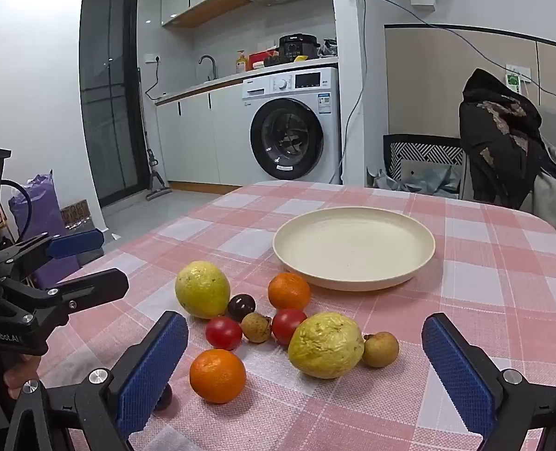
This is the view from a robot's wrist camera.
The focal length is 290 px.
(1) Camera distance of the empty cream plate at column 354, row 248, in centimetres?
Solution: About 35.5 cm.
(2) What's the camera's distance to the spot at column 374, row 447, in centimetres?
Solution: About 12.6 cm.
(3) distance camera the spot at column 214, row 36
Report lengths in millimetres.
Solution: About 2343 mm.
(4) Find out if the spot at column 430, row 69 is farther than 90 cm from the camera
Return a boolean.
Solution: True
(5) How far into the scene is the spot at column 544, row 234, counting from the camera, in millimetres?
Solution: About 319 mm.
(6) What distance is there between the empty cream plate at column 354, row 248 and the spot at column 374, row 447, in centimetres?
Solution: About 25.5 cm.
